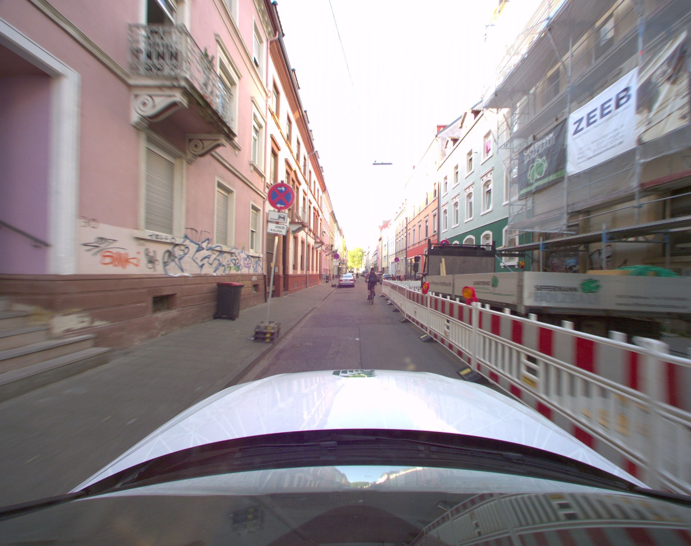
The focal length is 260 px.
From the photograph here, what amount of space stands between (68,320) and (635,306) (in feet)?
27.1

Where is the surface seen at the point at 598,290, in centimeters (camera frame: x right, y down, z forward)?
(381, 30, 398)

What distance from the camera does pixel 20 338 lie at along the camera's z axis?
10.4 feet

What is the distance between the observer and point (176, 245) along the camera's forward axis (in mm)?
5831

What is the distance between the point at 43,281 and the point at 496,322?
606 cm

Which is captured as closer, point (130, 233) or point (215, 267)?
point (130, 233)

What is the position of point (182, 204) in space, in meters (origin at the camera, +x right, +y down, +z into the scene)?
(-3.89, -1.53, 5.98)

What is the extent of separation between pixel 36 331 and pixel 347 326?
18.6 ft

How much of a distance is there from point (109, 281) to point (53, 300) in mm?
692

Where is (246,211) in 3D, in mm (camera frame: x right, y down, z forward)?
(-3862, -2191, 9609)

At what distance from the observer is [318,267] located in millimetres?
29420

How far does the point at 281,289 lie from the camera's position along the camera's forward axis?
46.9ft

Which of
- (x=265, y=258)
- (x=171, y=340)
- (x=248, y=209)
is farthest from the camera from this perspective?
(x=265, y=258)

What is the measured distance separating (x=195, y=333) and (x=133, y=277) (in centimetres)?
159

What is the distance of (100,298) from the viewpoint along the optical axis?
401cm

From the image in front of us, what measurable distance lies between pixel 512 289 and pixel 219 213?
799 cm

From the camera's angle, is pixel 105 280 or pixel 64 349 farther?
pixel 105 280

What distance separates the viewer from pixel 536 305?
13.1 ft

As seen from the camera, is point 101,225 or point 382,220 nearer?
point 101,225

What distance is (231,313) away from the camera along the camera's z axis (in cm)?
726

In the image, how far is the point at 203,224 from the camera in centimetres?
683

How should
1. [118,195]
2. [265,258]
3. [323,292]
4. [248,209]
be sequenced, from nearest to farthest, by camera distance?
1. [118,195]
2. [248,209]
3. [265,258]
4. [323,292]

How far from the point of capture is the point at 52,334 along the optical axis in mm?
3484
